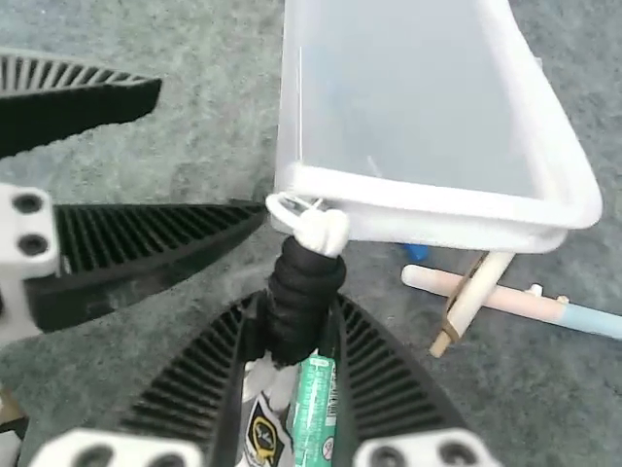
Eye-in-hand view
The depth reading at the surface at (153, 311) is 9 inches.
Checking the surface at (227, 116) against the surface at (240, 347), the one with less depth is the surface at (240, 347).
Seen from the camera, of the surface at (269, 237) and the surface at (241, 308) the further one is the surface at (269, 237).
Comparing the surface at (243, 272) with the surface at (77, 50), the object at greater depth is the surface at (77, 50).
